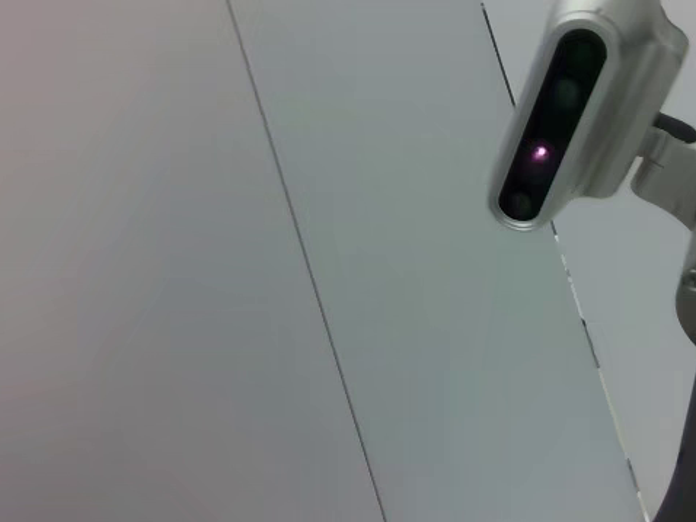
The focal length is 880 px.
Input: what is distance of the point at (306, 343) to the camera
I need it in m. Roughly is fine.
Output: About 0.63 m
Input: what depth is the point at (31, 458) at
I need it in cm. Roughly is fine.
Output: About 45 cm
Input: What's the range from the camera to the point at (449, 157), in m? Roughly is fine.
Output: About 0.84 m
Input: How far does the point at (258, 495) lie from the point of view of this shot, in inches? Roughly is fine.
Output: About 22 in
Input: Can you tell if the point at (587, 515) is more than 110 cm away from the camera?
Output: No
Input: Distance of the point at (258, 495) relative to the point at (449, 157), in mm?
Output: About 403 mm
